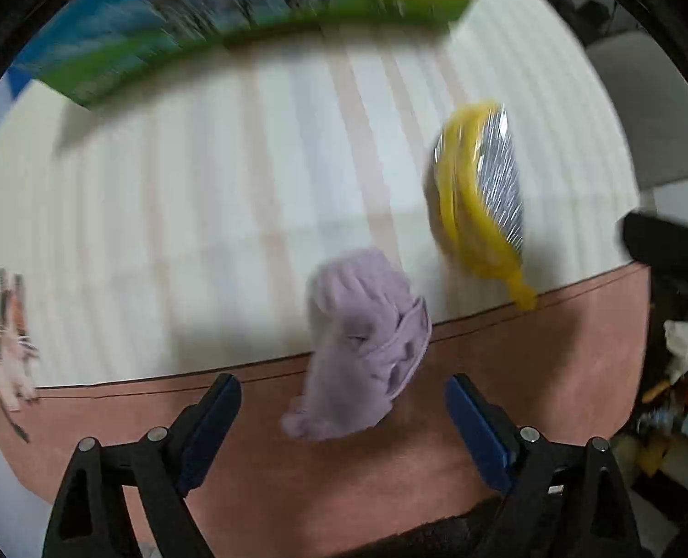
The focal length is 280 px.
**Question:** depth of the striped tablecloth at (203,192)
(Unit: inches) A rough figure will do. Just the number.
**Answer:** 5

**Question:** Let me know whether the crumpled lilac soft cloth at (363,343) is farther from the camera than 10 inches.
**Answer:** No.

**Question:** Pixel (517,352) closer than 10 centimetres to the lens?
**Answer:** No.

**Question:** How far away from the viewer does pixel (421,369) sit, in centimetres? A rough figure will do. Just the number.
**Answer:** 15

